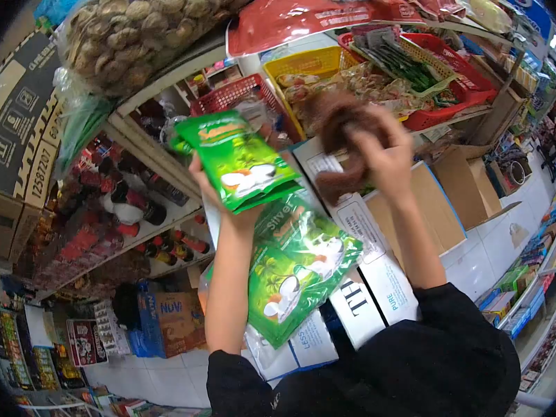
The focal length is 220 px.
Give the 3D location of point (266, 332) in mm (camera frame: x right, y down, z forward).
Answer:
(-18, 184, 282)

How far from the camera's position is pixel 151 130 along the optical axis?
0.525 metres

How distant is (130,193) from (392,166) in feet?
1.971

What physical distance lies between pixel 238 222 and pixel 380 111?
221 mm

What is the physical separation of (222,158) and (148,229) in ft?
1.652

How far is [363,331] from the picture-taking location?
0.283 m

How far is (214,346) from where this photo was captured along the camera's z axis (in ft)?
0.856

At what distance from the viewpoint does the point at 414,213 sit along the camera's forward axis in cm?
23.0

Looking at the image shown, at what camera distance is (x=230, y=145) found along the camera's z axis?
24.9 centimetres

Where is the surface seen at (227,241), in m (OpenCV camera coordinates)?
(-0.066, 0.042, 0.271)

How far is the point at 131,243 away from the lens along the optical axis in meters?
0.589

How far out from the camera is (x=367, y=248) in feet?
1.076

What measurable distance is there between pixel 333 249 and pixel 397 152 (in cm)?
17.9

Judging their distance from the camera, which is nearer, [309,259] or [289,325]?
[289,325]

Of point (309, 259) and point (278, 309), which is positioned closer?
point (278, 309)

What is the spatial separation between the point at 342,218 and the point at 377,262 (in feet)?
0.312

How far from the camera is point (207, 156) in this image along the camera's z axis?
231 mm

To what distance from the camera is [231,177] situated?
0.227 m

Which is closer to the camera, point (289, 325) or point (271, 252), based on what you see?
point (289, 325)

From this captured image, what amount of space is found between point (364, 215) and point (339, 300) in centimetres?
14.8

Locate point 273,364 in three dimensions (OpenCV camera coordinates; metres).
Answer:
(-0.009, 0.256, 0.286)
